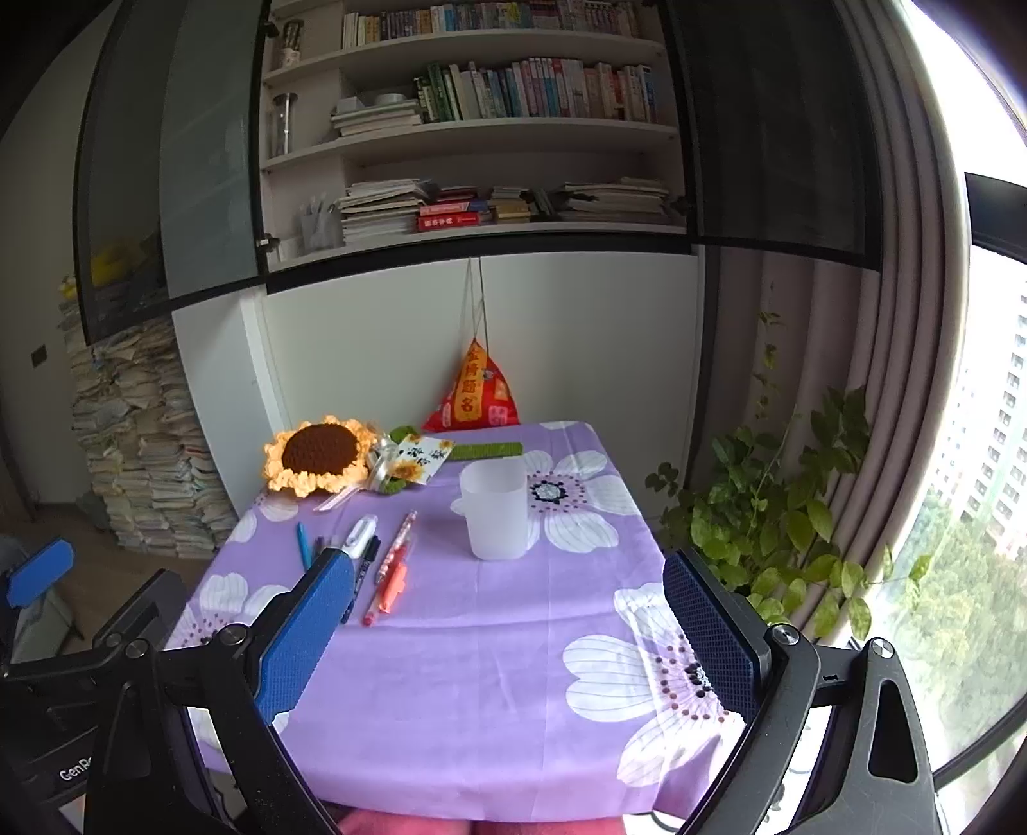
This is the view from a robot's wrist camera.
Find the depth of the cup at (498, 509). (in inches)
15.5in.

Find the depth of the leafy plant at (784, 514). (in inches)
22.4in.

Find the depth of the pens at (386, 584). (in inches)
15.4in.

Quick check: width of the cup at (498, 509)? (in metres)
0.066m.

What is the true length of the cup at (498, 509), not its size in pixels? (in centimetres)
11.3cm.

